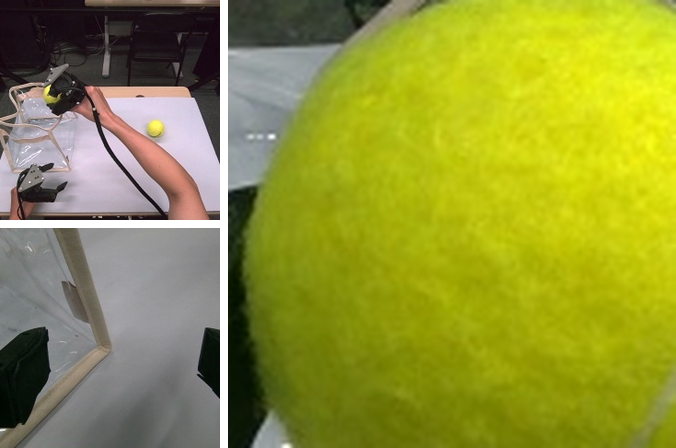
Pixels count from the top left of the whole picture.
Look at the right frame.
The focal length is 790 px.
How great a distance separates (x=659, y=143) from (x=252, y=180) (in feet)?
1.136

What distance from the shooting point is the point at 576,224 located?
0.065 m

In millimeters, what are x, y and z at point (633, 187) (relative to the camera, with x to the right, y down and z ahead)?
(15, -3, 66)

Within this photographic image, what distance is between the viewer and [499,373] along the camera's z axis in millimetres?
66

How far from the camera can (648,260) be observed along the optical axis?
0.212 feet

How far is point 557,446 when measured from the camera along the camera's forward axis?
6.6 centimetres

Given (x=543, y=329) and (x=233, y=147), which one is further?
(x=233, y=147)

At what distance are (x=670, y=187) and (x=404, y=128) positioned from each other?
0.024 meters

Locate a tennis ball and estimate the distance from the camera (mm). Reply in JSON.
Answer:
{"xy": [547, 285], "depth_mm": 65}

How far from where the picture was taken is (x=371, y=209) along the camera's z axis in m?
0.070

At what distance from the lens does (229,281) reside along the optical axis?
0.081 meters

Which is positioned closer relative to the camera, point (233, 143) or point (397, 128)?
point (397, 128)

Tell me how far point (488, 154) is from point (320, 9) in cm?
135.6

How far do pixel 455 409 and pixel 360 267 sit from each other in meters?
0.015

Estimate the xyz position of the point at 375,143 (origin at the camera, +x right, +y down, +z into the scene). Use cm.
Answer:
(-0.7, -0.7, 7.2)

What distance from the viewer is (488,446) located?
6.7 centimetres

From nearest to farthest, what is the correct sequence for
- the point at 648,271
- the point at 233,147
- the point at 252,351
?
the point at 648,271
the point at 252,351
the point at 233,147

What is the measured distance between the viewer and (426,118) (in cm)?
7.1
